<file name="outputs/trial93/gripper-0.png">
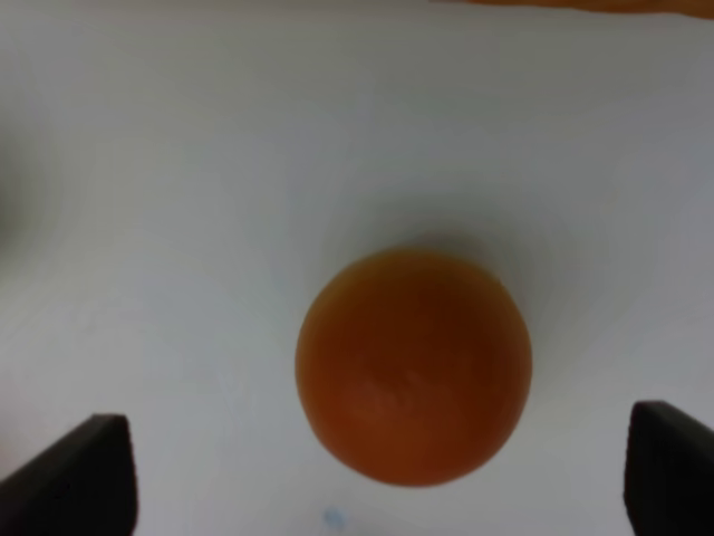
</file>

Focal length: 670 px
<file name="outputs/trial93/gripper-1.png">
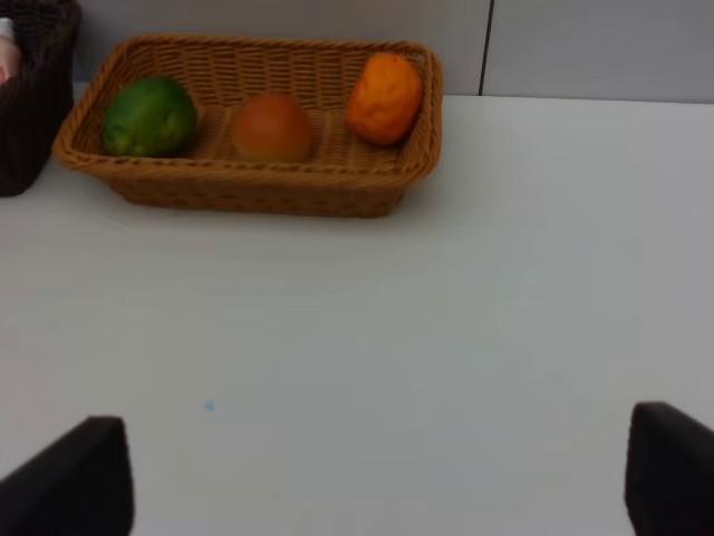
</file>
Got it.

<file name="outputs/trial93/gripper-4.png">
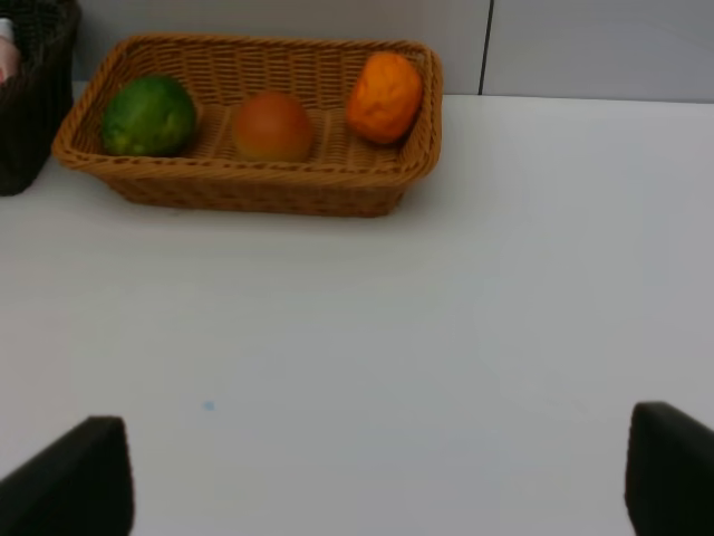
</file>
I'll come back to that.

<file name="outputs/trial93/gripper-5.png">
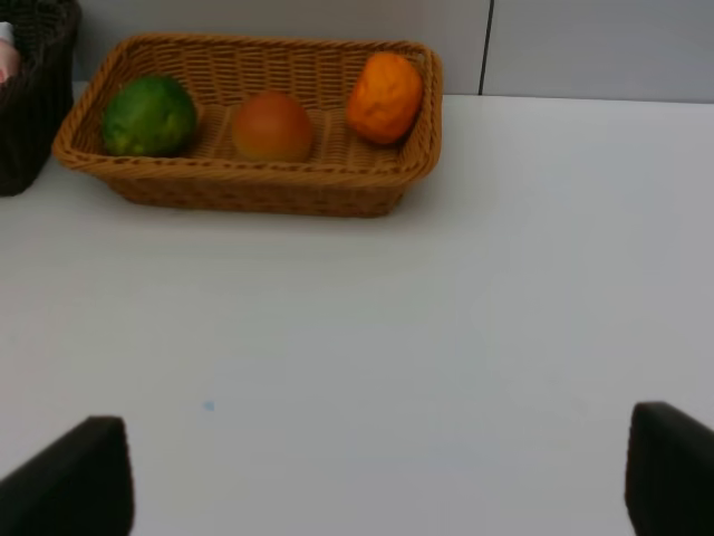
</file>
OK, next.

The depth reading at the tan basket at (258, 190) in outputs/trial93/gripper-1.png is 525 millimetres.
